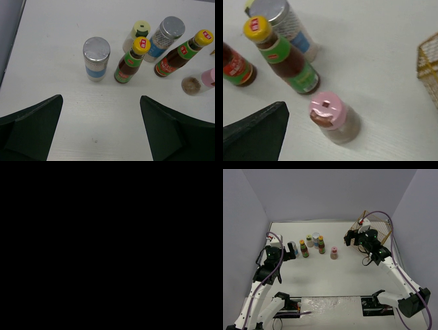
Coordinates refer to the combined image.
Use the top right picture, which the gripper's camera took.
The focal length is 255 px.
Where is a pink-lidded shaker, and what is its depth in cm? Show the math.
Location: (333, 116)
Edge pixels: (321, 129), (346, 105)
Apparent span = √((346 − 321)² + (129 − 105)²) = 35 px
Physical span ≈ 4.7 cm
Distance from the camera = focal length × physical span ÷ apparent span = 255 × 4.7 ÷ 35 = 34.2 cm
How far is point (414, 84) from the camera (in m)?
0.44
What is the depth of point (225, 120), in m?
0.47
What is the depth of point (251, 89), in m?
0.49
